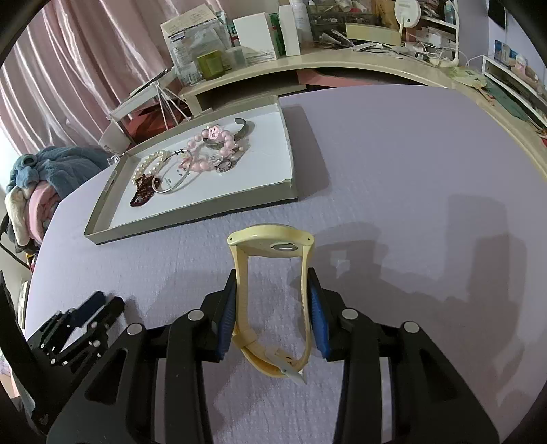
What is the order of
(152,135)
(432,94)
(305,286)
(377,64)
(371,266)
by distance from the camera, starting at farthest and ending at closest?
1. (152,135)
2. (377,64)
3. (432,94)
4. (371,266)
5. (305,286)

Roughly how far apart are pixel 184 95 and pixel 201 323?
26.54 inches

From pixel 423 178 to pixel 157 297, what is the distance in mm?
281

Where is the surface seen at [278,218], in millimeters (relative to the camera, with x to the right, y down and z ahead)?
(5, -4, 182)

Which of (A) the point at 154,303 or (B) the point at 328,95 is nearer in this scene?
(A) the point at 154,303

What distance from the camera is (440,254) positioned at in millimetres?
127

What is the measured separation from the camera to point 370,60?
0.432 metres

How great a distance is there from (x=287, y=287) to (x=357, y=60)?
2.115 feet

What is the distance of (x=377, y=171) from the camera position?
0.607 feet

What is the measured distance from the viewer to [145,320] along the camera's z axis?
0.154 meters

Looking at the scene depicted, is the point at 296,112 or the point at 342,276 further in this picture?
the point at 296,112

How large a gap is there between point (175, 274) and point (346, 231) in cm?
15.3

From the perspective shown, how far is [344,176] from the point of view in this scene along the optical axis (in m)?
0.191

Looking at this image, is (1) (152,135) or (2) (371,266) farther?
(1) (152,135)

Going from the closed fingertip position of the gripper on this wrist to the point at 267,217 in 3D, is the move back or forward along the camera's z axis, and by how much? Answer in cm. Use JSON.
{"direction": "forward", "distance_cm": 5.5}

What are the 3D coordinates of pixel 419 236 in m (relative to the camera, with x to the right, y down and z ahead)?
(0.119, 0.011, 0.141)

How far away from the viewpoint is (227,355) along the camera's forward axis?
0.127 meters

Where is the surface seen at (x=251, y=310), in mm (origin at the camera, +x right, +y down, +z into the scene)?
(-16, 64, 143)

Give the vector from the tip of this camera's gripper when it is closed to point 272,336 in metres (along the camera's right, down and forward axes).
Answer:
(-0.001, 0.042, 0.000)

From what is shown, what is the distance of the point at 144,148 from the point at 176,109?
34.8 centimetres

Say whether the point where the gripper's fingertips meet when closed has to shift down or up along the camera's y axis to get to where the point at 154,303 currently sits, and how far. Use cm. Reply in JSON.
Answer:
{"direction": "down", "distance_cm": 3.8}

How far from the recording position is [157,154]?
0.304 meters

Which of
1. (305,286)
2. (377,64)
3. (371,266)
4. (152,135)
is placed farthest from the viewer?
(152,135)

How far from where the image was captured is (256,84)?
0.616 metres

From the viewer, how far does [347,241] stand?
0.155 meters

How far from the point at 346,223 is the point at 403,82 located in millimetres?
564

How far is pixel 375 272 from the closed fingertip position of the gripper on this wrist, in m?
0.073
